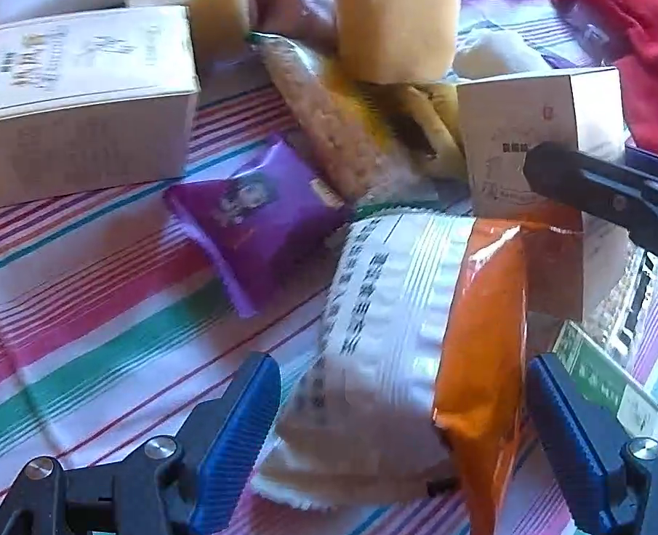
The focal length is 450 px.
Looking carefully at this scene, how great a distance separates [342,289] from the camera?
0.126m

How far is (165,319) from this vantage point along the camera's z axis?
0.148 meters

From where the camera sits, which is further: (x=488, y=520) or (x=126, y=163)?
(x=126, y=163)

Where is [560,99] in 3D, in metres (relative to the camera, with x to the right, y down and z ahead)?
(0.074, -0.055, 0.123)

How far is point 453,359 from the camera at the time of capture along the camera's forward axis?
0.102 meters

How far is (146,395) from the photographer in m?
0.136

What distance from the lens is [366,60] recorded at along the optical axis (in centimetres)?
17.2

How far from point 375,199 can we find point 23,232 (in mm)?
138

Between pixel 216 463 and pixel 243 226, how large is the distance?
0.271ft

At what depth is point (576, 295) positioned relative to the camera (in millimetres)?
146

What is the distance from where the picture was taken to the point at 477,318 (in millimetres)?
107

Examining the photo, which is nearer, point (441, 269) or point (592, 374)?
point (441, 269)

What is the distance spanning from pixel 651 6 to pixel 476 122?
0.356 meters

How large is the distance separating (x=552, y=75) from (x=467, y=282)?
7.6 cm

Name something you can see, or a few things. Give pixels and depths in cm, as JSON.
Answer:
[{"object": "squat white box", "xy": [72, 109], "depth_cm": 12.0}, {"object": "purple sachet", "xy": [253, 217], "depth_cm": 14.6}, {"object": "white-and-orange snack bag", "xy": [413, 349], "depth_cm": 10.6}]

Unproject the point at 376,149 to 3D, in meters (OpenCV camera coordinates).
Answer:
(0.019, -0.047, 0.174)

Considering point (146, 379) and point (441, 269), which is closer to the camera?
point (441, 269)

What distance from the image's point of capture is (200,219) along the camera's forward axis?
0.146m
